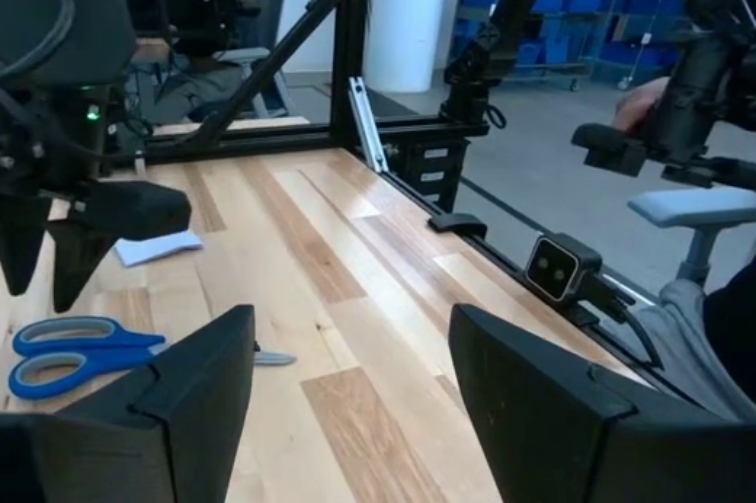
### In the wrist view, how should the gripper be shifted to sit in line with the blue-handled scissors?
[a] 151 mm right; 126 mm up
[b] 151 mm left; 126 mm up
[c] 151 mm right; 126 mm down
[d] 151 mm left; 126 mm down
d

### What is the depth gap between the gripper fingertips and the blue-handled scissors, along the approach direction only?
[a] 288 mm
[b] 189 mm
b

